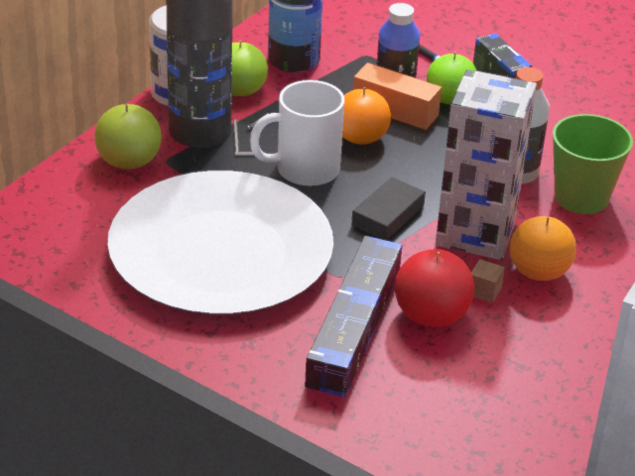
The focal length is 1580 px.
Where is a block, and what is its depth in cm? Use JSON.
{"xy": [402, 94], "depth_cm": 192.7}
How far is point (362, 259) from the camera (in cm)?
167.8
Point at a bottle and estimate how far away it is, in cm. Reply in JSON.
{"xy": [399, 42], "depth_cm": 195.0}
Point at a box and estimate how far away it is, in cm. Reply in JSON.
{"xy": [388, 208], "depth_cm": 177.8}
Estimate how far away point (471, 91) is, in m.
1.663
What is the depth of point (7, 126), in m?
2.095
